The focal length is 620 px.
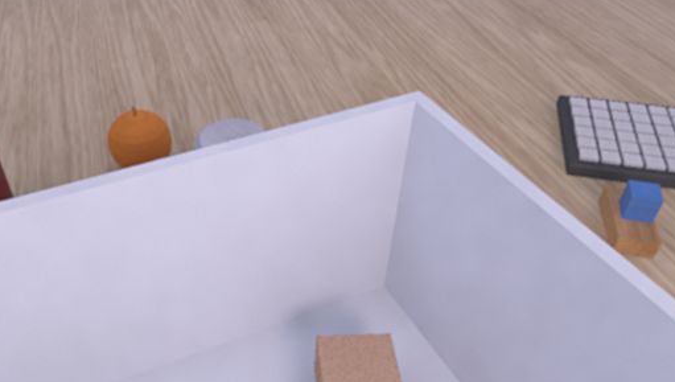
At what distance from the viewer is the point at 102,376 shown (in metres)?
0.395

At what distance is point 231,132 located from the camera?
417 mm

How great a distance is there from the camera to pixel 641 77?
0.782 meters

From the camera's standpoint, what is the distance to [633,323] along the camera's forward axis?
0.285 meters

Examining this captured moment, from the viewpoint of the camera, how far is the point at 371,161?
402 millimetres

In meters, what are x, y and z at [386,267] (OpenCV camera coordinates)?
(0.036, 0.059, 0.481)

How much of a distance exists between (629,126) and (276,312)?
0.426 meters

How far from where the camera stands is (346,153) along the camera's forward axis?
0.387 m

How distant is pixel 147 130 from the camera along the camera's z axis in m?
0.561

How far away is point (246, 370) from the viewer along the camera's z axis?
42.2cm

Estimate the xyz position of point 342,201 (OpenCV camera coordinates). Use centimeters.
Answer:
(0.2, 0.7, 41.1)

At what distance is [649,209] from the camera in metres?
0.542

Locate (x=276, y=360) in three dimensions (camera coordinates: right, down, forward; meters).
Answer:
(-0.044, 0.121, 0.431)
